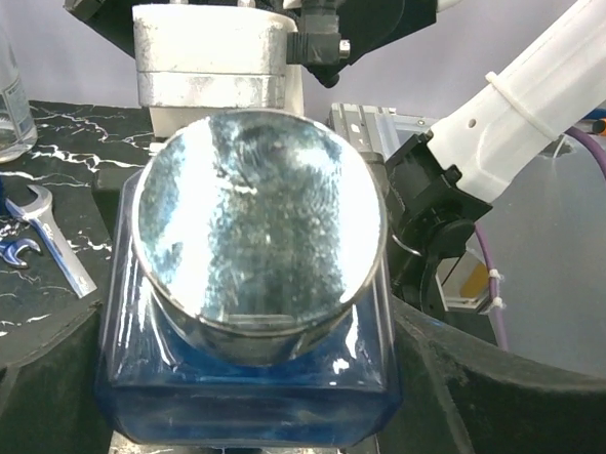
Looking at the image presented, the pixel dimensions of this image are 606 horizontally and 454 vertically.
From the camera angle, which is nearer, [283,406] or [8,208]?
[283,406]

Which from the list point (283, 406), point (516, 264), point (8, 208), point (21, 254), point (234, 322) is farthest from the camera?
point (516, 264)

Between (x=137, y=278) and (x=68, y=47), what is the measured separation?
58.8 cm

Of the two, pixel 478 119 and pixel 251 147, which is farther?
pixel 478 119

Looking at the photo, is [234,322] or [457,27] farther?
[457,27]

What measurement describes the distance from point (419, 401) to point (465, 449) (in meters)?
0.019

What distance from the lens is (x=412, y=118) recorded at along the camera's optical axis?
2.246 ft

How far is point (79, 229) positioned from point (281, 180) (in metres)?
0.441

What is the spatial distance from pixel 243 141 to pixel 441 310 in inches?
16.74

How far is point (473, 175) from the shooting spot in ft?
1.160

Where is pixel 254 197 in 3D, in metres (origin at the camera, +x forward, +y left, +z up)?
(0.067, 0.007, 0.004)

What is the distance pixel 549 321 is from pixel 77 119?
60.1 centimetres

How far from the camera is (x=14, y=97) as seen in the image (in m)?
0.454

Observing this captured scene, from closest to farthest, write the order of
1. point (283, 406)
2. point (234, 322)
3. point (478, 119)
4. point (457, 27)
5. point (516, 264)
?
point (234, 322) < point (283, 406) < point (478, 119) < point (516, 264) < point (457, 27)

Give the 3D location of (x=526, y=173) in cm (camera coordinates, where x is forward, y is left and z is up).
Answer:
(64.4, -30.3, 7.3)

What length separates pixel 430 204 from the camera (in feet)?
1.200

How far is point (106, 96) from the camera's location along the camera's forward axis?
0.599 meters

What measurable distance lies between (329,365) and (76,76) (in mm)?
633

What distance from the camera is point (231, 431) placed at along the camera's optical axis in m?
0.095

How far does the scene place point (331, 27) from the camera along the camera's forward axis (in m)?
0.126

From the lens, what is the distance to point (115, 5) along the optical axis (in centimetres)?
18.5

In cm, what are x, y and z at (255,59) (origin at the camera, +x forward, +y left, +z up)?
(11.9, 1.3, 4.5)

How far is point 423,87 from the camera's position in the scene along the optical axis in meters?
0.658
